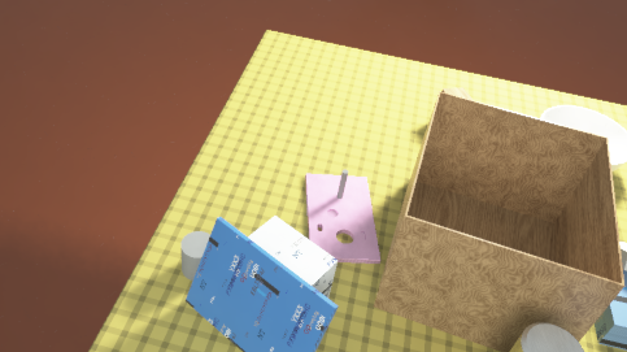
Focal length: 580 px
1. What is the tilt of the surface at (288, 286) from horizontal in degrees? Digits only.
65
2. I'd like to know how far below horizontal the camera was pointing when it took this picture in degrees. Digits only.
43
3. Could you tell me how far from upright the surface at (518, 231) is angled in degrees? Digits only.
90
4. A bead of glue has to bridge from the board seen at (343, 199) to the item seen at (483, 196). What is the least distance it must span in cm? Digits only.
0.8
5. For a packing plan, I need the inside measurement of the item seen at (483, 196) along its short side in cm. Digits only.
22.5
